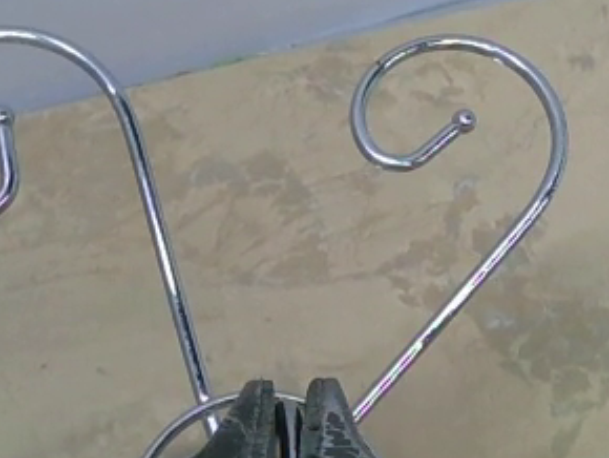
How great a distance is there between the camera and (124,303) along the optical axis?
0.51m

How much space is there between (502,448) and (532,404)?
37 millimetres

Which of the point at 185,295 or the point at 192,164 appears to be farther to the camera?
the point at 192,164

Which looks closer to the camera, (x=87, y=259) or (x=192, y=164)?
(x=87, y=259)

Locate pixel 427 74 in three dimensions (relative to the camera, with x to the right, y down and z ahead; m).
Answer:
(0.093, -0.116, 0.619)

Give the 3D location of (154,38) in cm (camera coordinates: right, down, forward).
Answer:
(-10.0, -12.7, 55.9)

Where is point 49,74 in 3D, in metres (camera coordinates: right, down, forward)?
(-0.167, -0.101, 0.547)

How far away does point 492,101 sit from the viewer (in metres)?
0.62

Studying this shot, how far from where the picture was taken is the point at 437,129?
1.971ft

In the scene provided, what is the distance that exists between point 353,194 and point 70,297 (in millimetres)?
200

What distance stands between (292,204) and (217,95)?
0.322ft

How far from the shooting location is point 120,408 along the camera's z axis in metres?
0.49

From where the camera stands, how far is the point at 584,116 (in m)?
0.63

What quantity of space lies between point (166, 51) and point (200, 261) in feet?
0.50

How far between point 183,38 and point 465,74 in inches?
8.38

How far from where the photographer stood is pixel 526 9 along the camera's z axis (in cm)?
66.1

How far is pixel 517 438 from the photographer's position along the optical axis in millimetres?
514

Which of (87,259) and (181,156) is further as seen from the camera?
(181,156)

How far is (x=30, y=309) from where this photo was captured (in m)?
0.50

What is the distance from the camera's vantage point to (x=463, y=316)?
54.3 cm

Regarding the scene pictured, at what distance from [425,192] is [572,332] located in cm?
14.1
